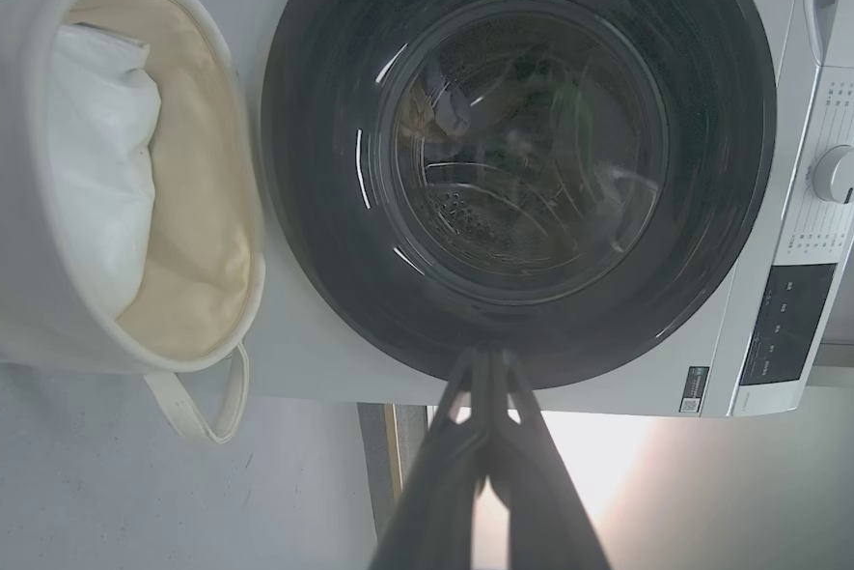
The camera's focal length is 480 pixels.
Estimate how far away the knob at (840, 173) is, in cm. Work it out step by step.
Physical size ≈ 5.4 cm
Edge pixels: (831, 201), (850, 146)
Size in pixels = √((850 - 831)² + (201 - 146)²) = 58 px
Distance from the camera = focal length × physical size / size in pixels = 480 × 5.4 / 58 = 44.7 cm
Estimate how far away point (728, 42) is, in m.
0.408
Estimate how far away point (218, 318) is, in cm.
45.7
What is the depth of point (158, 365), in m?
0.365
